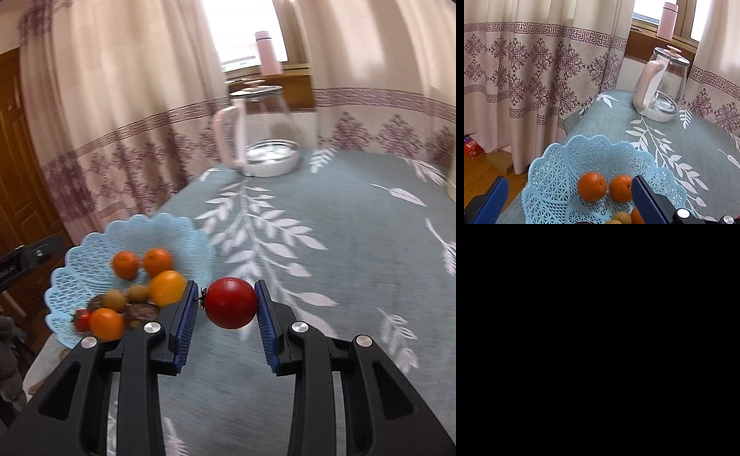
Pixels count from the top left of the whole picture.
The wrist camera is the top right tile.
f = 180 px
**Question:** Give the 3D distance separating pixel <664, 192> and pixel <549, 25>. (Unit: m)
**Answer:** That's roughly 0.649 meters.

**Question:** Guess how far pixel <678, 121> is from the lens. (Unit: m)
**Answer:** Its depth is about 0.525 meters.

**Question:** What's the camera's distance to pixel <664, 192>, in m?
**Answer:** Maybe 0.235 meters.

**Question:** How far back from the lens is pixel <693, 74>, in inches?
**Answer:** Maybe 23.0 inches.

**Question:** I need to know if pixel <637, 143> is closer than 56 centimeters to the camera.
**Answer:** yes

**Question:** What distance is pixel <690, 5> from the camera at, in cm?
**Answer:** Maybe 64.3 centimeters.

